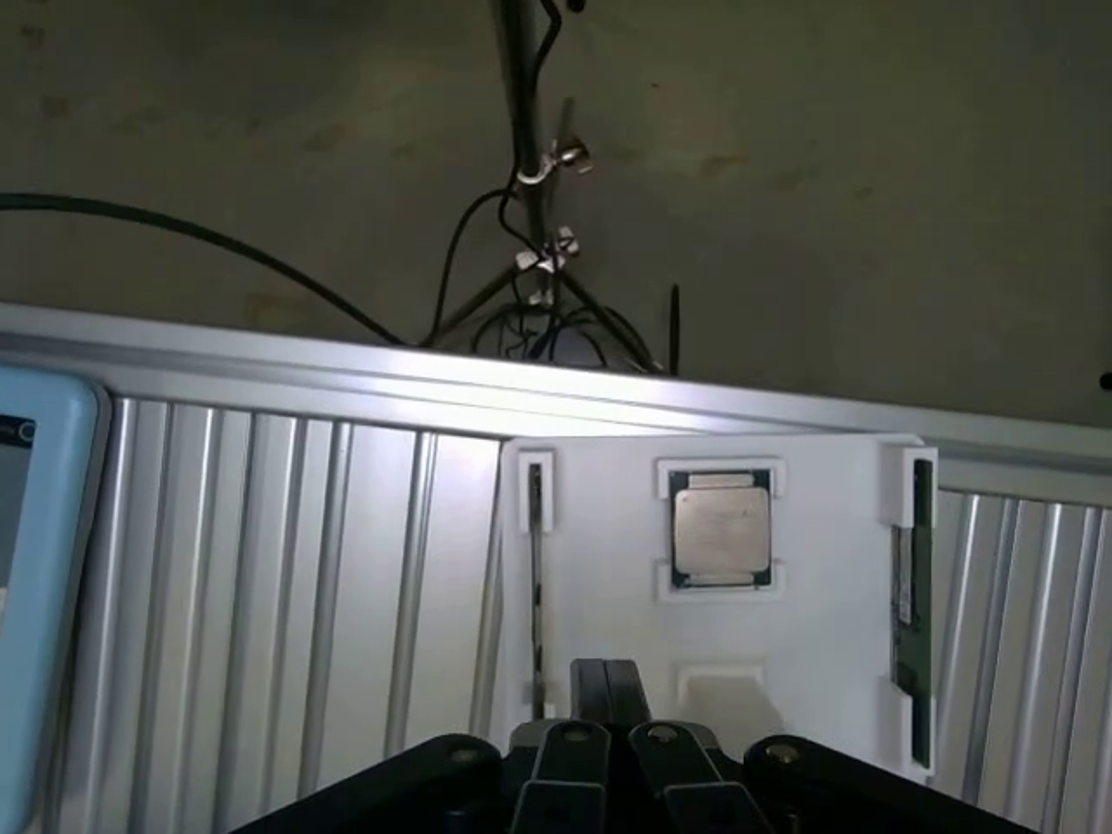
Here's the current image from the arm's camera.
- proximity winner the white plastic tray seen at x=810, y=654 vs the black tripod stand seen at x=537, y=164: the white plastic tray
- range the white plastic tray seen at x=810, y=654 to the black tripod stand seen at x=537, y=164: 34.9 centimetres
